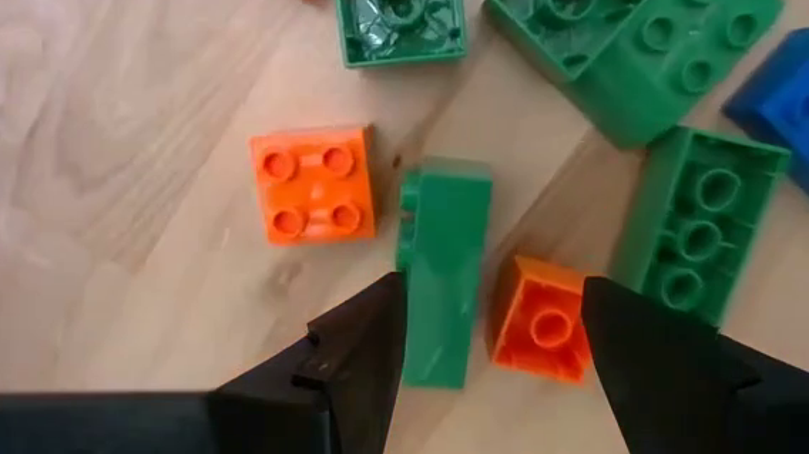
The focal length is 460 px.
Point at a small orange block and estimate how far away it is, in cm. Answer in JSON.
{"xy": [312, 160], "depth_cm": 12.6}
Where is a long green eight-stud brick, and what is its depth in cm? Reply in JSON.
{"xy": [635, 39], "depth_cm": 12.6}
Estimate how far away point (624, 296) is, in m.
0.091
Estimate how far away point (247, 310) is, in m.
0.159
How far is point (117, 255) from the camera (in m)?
0.150
